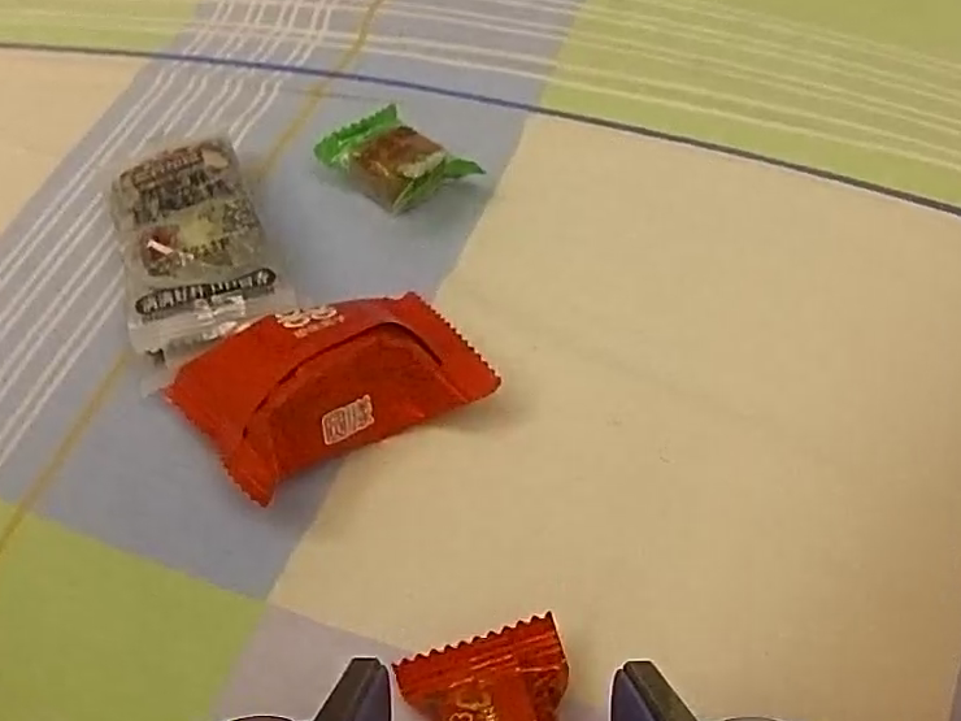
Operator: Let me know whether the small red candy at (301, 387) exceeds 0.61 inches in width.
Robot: Yes.
